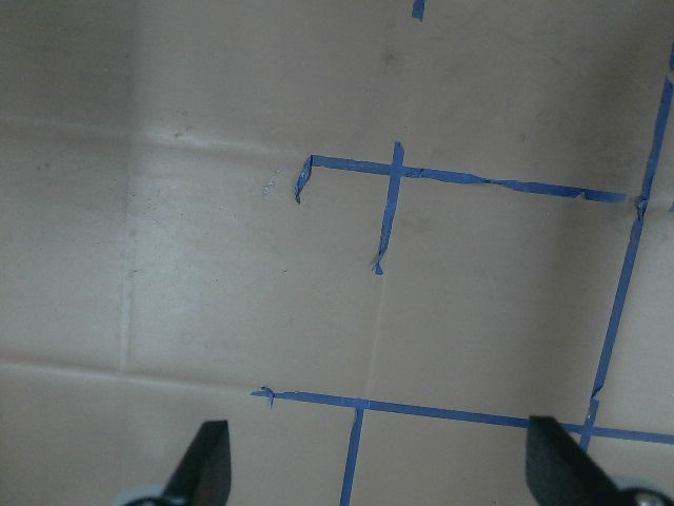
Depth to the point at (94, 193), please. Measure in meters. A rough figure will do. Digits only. 0.47
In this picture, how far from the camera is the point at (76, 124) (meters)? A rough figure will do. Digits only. 0.46
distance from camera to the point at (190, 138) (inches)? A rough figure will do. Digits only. 18
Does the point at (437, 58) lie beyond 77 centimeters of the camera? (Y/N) N
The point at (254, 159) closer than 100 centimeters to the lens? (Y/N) Y
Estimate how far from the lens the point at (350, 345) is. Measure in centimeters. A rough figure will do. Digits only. 50
